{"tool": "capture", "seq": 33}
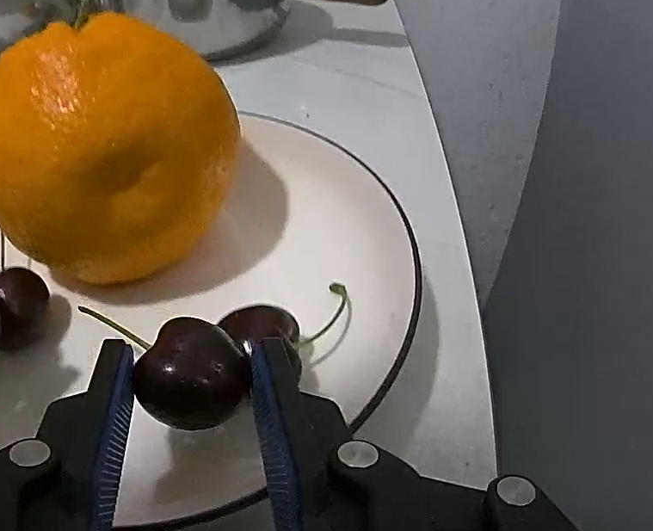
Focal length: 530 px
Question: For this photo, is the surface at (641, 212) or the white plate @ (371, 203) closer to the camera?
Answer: the white plate @ (371, 203)

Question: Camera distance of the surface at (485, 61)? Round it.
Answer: 65 centimetres

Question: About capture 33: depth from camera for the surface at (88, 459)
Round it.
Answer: 8 centimetres

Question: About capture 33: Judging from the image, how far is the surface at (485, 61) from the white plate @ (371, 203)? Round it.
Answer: 56 centimetres

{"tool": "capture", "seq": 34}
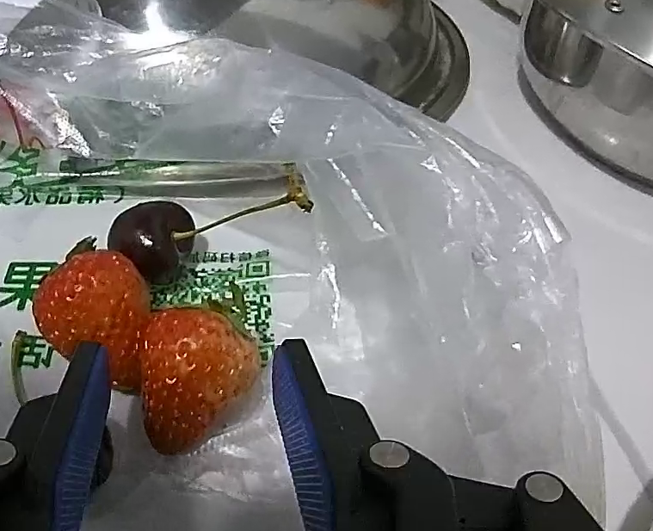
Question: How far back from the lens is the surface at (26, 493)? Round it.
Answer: 7 centimetres

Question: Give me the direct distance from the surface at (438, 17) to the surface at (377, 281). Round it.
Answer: 26 centimetres

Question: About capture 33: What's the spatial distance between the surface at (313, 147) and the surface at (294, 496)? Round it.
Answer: 15 centimetres

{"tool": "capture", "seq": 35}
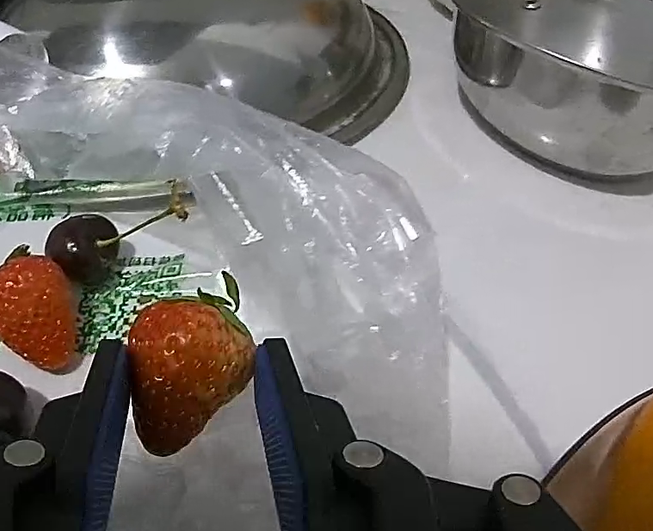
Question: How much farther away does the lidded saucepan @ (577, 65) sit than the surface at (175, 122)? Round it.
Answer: 4 centimetres

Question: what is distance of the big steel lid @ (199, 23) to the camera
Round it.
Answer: 25 centimetres

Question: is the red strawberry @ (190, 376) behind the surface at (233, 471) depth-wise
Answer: nope

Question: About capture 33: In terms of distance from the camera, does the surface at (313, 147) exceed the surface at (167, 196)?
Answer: yep

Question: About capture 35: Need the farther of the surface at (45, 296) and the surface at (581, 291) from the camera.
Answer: the surface at (581, 291)

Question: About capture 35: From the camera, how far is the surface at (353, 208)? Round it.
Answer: 14 centimetres

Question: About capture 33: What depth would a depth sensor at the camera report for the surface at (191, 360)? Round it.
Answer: 11 centimetres

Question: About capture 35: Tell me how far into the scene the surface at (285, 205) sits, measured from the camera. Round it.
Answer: 14 centimetres

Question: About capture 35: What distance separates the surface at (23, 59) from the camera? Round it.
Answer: 19 centimetres

